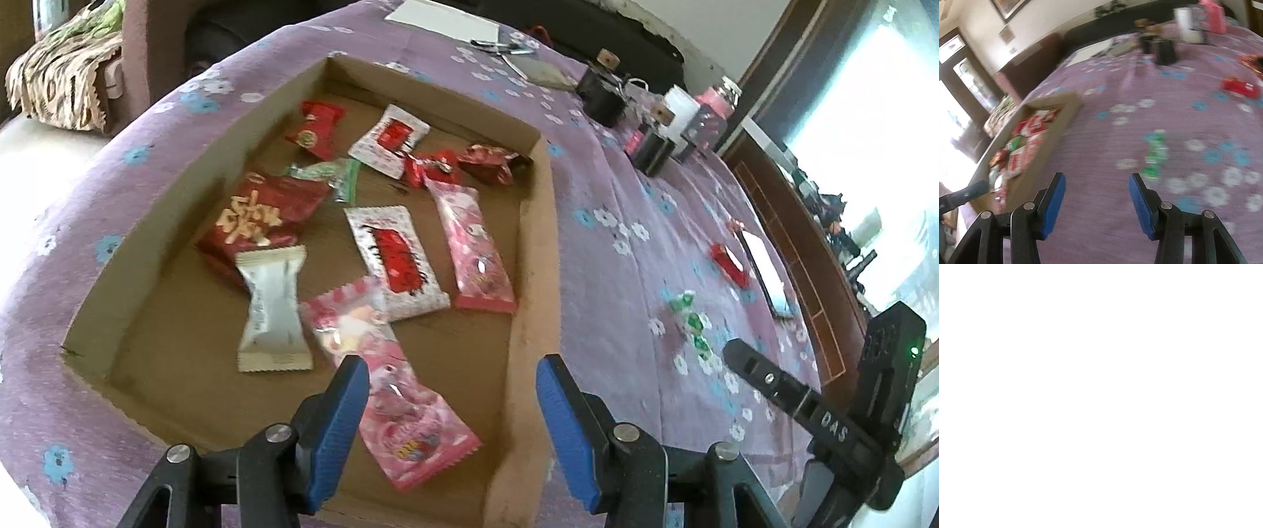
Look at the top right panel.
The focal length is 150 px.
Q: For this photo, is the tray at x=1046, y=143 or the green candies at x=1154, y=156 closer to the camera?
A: green candies
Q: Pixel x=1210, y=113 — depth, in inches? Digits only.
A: 6.9
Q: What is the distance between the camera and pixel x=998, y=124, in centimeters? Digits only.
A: 187.3
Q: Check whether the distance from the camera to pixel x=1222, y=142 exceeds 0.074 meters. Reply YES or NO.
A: YES
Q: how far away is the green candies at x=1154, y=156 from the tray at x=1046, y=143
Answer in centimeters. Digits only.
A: 16.1
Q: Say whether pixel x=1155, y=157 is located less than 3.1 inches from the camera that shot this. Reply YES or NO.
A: NO
